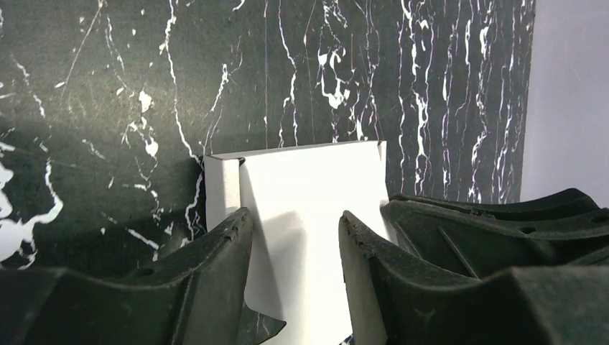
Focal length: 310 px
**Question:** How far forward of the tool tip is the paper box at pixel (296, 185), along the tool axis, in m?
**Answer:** For the fingertips to be even with the paper box at pixel (296, 185), the arm must advance 0.021 metres.

